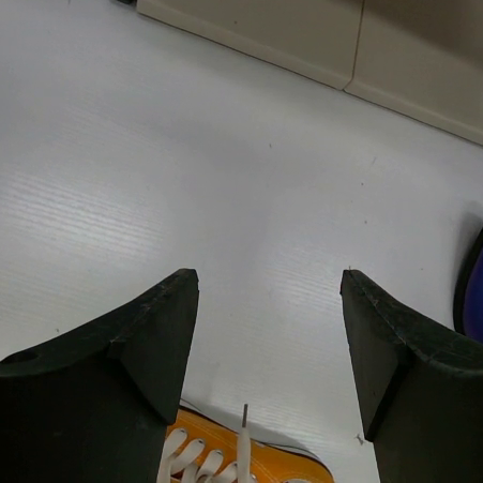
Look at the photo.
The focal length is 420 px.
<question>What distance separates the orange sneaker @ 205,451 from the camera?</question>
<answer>The orange sneaker @ 205,451 appears at a camera distance of 32.9 cm.</answer>
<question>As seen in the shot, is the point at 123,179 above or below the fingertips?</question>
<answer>In the shot, the point at 123,179 is above the fingertips.</answer>
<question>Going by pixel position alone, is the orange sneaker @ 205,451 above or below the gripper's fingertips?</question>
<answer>The orange sneaker @ 205,451 appears below the gripper's fingertips in the picture.</answer>
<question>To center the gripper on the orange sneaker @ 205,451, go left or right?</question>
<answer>The lateral correction needed for the orange sneaker @ 205,451 is to the left.</answer>
